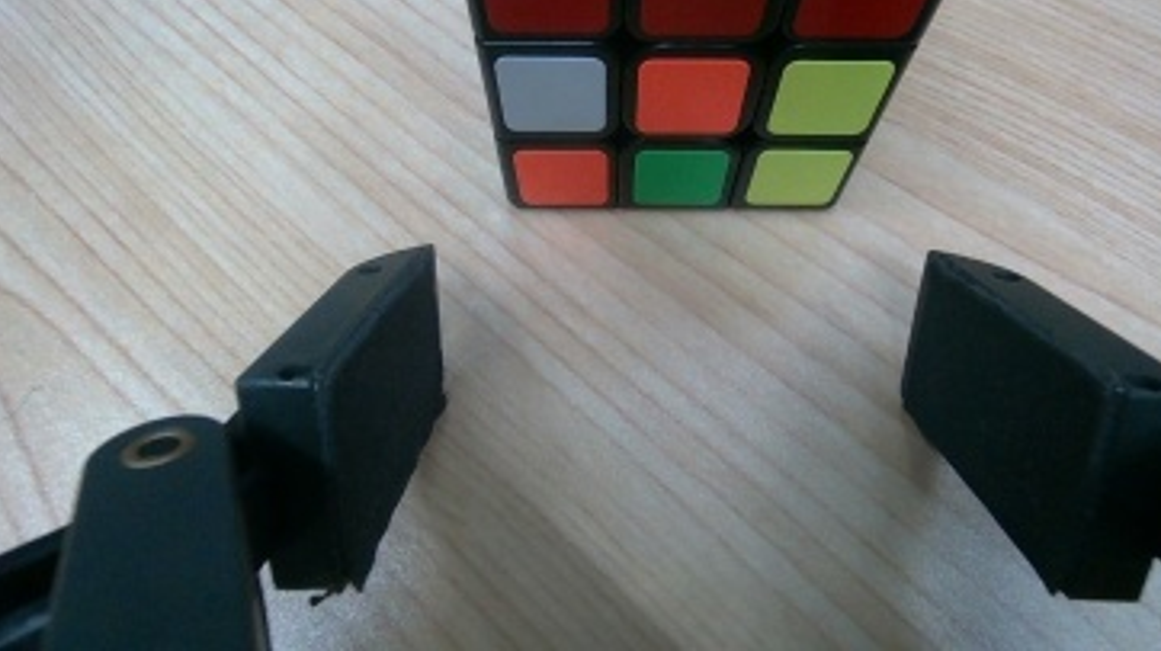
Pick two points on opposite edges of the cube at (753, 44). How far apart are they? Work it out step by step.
Physical size ≈ 5.3 cm
Opposite edges: (476, 44), (918, 44)
Size in pixels = 918 - 476 = 442 px
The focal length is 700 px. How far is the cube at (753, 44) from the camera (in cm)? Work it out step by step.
Depth = focal length * physical size / size in pixels = 700 * 5.3 / 442 = 8.4 cm
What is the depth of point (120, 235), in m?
0.117
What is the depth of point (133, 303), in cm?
11.1
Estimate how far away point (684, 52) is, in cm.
8.7
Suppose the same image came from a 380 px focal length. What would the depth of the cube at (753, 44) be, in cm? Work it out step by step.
Depth = focal length * physical size / size in pixels = 380 * 5.3 / 442 = 4.6 cm
